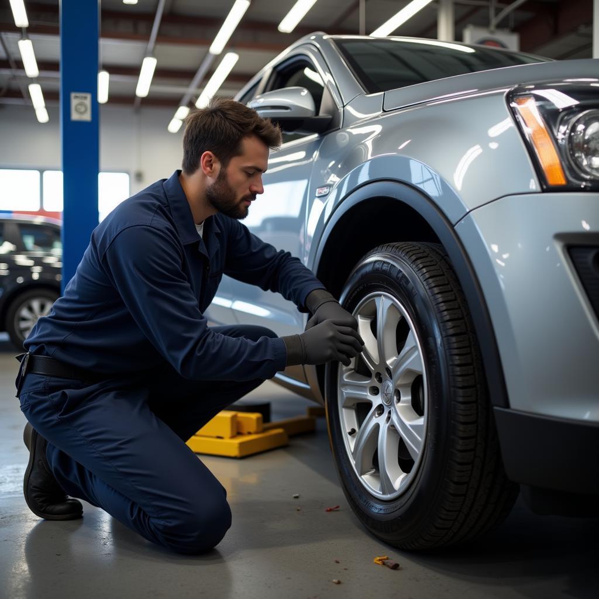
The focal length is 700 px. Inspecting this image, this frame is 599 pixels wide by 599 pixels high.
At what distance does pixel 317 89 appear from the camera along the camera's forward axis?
2.79m

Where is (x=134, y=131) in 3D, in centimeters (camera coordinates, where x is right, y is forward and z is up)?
(-396, 1692, 404)

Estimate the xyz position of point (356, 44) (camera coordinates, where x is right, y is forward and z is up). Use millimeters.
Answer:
(210, 2592, 938)

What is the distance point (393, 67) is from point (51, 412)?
1586 millimetres

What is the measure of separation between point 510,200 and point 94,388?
1232 millimetres

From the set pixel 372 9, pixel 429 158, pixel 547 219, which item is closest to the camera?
pixel 547 219

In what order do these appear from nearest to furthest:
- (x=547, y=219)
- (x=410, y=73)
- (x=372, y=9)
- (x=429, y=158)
(x=547, y=219)
(x=429, y=158)
(x=410, y=73)
(x=372, y=9)

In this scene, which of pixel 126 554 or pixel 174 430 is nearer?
pixel 126 554

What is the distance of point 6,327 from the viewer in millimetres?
6438

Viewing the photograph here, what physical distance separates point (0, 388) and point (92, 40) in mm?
2226

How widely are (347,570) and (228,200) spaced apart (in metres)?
1.02

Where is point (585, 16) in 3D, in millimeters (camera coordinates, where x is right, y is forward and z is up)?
(3985, 9812, 3952)

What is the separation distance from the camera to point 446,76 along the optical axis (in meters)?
2.47

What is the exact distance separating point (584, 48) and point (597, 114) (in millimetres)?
12924

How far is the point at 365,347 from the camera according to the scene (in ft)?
6.15

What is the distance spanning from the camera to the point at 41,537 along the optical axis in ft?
6.22

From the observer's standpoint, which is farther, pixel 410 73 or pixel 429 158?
pixel 410 73

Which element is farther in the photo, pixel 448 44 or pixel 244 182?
pixel 448 44

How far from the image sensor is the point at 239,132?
6.42 ft

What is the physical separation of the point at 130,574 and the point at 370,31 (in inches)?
461

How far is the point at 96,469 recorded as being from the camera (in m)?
1.89

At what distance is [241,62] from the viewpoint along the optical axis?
1394 cm

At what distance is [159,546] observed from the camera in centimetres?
185
